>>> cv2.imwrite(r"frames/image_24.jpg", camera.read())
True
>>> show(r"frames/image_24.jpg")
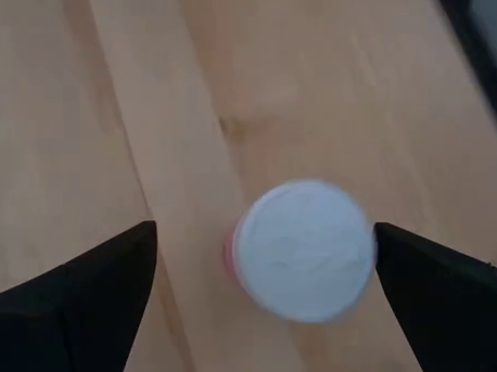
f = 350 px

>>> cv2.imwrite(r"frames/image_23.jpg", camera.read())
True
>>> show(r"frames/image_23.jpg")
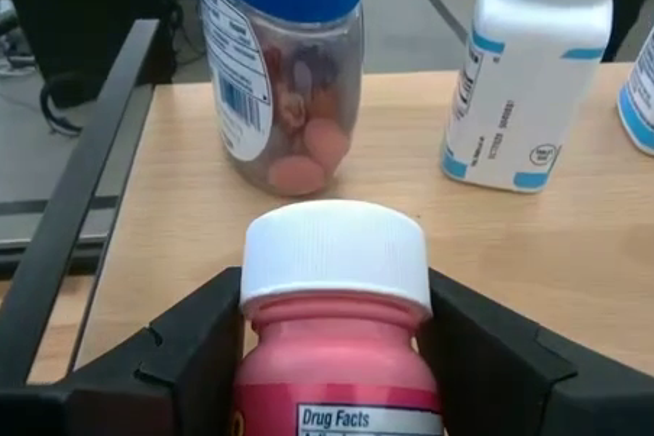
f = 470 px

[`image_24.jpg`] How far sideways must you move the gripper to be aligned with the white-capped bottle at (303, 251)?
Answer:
8 mm right
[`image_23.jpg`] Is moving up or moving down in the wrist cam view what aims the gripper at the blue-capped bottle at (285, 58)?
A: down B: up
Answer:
B
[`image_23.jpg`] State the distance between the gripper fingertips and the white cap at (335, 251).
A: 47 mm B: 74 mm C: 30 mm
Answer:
C
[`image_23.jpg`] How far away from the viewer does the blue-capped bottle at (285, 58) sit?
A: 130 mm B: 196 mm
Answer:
A
